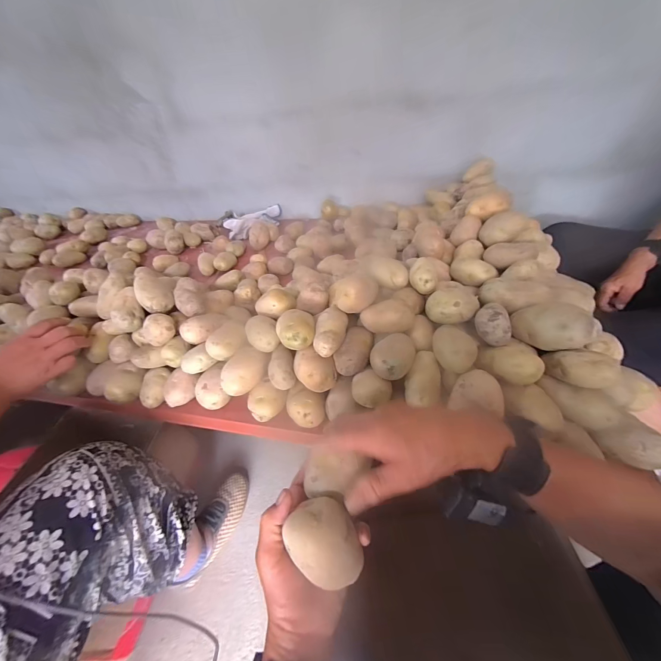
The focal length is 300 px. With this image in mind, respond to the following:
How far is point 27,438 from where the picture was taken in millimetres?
880

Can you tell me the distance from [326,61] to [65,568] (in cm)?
108.7

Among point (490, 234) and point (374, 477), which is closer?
point (374, 477)

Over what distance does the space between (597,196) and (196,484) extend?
134.2 cm

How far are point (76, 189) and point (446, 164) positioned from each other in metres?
1.311

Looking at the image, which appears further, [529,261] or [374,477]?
[529,261]

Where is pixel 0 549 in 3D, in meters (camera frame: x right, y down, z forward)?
(-0.328, 0.218, 0.297)

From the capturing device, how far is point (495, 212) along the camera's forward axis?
56.1cm

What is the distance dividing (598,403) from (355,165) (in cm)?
87.2

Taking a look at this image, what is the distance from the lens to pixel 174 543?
46.0 cm

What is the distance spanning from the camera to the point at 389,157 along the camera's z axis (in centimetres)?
93.0

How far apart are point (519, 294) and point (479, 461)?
0.291 meters

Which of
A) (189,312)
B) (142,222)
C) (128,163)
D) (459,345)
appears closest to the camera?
(459,345)

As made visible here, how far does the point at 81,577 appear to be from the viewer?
1.069ft

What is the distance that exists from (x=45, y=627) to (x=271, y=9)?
113.2 centimetres

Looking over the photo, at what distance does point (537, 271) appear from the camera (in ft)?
1.476

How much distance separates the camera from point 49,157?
3.337 feet

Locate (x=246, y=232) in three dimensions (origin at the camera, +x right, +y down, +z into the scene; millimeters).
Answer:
(-263, -308, 936)

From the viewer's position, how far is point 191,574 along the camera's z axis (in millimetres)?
605

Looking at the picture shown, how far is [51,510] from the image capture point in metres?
0.328

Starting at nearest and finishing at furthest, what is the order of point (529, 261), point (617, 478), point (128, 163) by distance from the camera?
point (617, 478) → point (529, 261) → point (128, 163)

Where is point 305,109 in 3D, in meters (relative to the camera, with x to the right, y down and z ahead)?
(-0.072, -0.628, 0.847)
